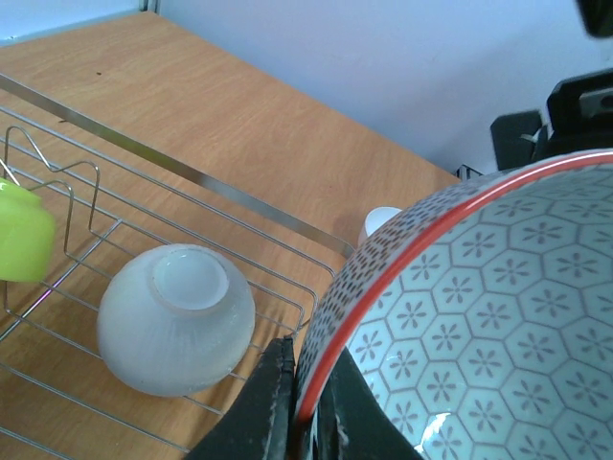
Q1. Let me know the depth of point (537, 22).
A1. 58.8 cm

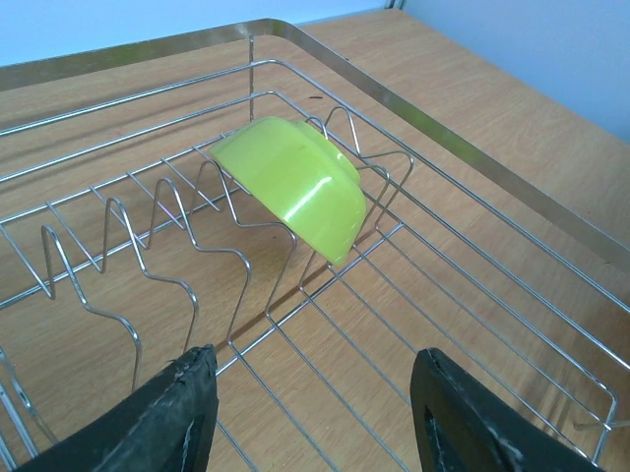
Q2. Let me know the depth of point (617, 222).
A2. 44.5 cm

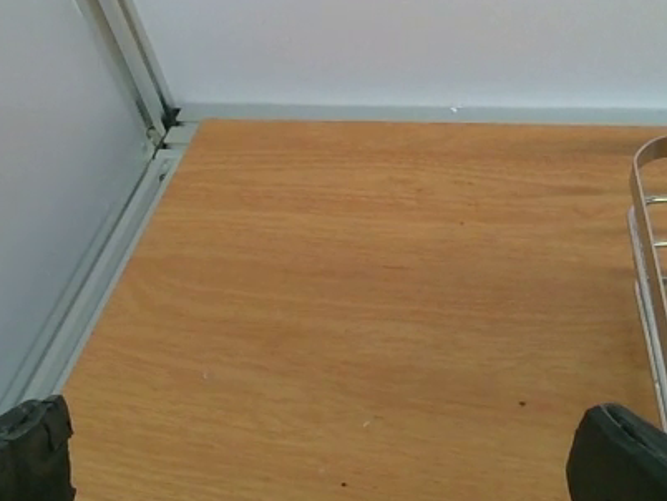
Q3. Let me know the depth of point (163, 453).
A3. 35.8 cm

